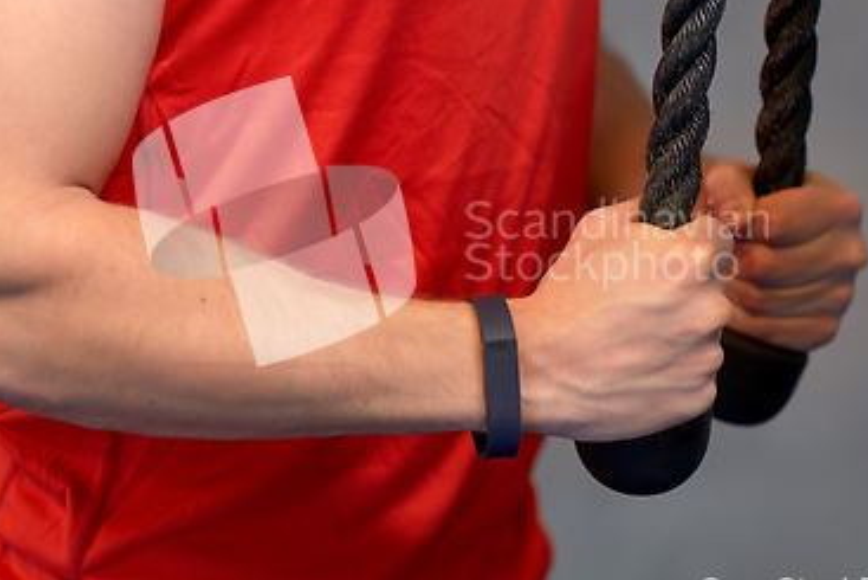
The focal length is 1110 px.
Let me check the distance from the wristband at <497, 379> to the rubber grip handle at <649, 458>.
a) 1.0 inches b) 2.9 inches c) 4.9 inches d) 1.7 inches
b
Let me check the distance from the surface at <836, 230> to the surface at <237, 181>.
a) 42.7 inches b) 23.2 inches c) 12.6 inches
c
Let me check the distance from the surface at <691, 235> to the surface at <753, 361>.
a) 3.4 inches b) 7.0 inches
b
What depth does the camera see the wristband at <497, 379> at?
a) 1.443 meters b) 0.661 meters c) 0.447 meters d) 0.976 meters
c
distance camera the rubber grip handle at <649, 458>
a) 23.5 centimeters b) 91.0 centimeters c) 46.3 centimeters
c
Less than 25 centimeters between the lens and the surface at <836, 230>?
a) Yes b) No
b
